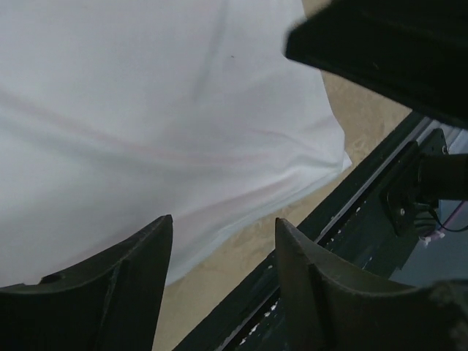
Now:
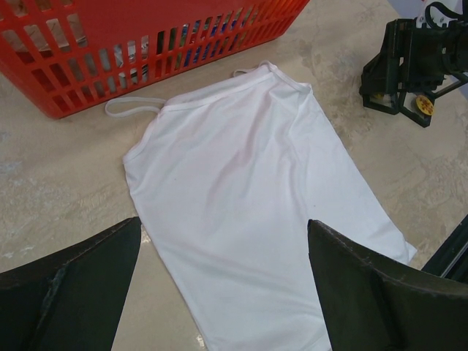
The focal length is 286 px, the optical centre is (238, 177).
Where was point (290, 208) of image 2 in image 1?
[191, 34]
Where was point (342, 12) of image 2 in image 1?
out of view
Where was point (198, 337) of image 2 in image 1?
out of view
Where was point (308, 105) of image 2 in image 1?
out of view
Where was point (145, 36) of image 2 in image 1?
out of view
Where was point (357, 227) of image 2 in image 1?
[290, 98]
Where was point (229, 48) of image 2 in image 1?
out of view
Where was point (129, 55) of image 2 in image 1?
out of view
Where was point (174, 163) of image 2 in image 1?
out of view
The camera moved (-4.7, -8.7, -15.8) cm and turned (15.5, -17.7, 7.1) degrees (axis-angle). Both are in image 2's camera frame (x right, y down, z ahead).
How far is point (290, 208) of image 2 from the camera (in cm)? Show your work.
In image 1: (191, 34)
Lens distortion: small
Corrected for the turn = (191, 34) rotated by (-15.5, 17.7, -7.1) degrees = (269, 123)
Parallax in y = 123 - 208 = -85 px
Pixels from centre = 123 - 177 = -54 px
Depth = (focal length * move down - pixels from centre * move ahead) / parallax = (286 * (-8.7) - (-54) * (-15.8)) / (-85) = (-2488.2 - 853.2) / (-85) = -3341.4 / (-85) = 39.3 cm
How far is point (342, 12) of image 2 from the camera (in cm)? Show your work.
In image 1: out of view, so can't triangulate
Depth by eye: about 55.5 cm
